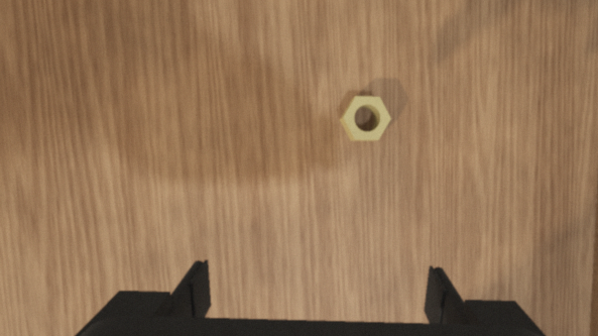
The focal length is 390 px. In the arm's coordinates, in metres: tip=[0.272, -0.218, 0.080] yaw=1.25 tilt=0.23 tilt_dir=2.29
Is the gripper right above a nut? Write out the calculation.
Nut: pixel (377, 114)
Going straight down, the gripper lands at: (298, 230)
Error right in the picture: about 0.046 m
Error up in the picture: about 0.074 m
Picture right, in the arm's axes = (cos(yaw), sin(yaw)) = (cos(1.25), sin(1.25)) = (0.315, 0.949)
Picture up, in the arm's axes = (-sin(yaw), cos(yaw)) = (-0.949, 0.315)
Move = error right * picture right + error up * picture up = 0.046 * (0.315, 0.949) + 0.074 * (-0.949, 0.315) = (-0.056, 0.067) m
Goal = tip + move = (0.272, -0.218) + (-0.056, 0.067) = (0.216, -0.151) m
Length of the move = sqrt((-0.056)^2 + 0.067^2) = 0.087 m
Lined up (within 0.02 m)? 0.087 >= 0.02, so no
